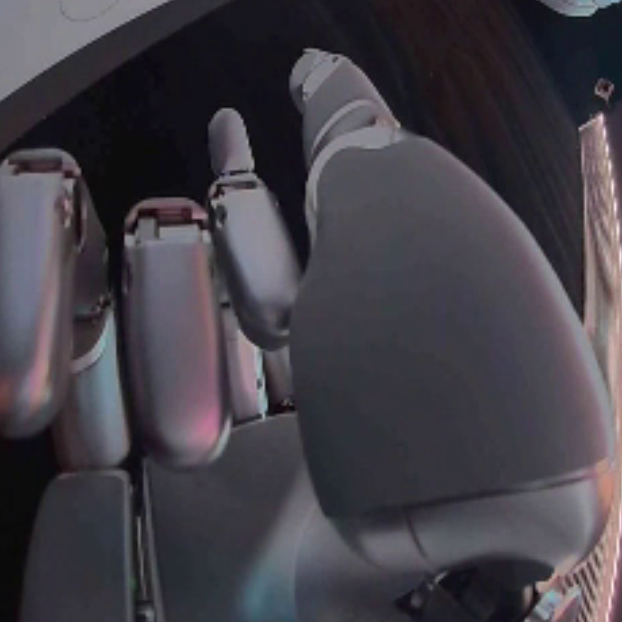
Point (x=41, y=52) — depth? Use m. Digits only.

0.172

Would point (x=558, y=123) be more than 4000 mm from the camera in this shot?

No

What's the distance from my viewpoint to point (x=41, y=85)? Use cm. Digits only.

21.0

